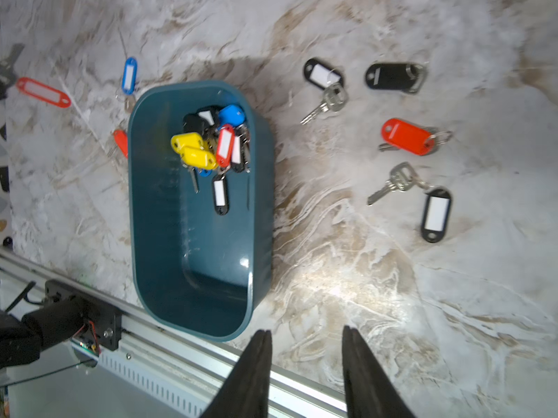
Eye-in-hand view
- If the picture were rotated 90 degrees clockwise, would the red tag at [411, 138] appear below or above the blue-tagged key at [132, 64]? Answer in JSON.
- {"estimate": "below"}
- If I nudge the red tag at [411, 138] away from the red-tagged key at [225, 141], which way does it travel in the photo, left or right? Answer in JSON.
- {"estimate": "right"}
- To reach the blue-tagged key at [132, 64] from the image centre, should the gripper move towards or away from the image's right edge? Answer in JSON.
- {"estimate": "away from"}
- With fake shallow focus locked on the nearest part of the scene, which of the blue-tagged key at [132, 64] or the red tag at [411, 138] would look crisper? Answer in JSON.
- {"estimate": "the red tag"}
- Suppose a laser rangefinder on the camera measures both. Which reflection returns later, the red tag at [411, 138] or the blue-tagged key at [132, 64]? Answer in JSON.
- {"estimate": "the blue-tagged key"}
